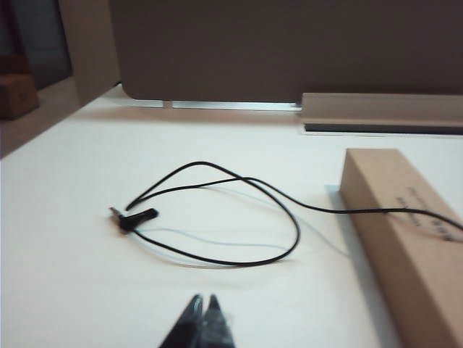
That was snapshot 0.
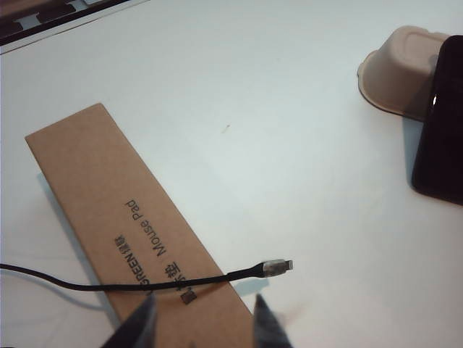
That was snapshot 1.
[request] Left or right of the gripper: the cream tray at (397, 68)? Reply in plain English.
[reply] To bring the tool in line with the cream tray at (397, 68), nudge it right.
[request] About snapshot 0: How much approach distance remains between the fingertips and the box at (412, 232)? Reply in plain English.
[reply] Measured along the approach axis, the fingertips are short of the box at (412, 232) by 15.6 cm.
